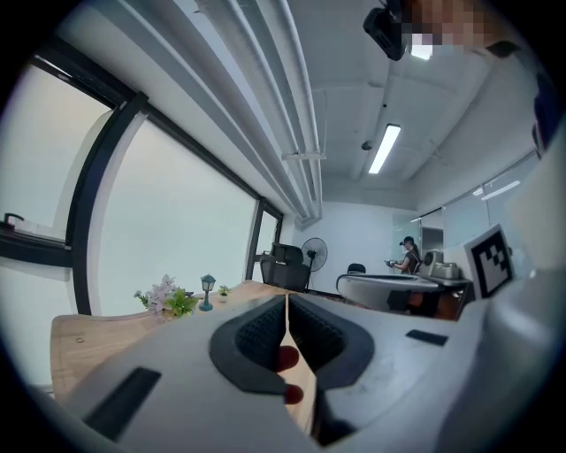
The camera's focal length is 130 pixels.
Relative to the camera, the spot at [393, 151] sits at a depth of 84.0 inches.
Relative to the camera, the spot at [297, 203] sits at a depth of 100.7 inches.
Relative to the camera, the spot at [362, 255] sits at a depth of 113.3 inches.
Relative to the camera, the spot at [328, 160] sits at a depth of 115.8 inches.
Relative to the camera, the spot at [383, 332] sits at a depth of 1.7 inches.
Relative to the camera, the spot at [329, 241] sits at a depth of 124.5 inches.
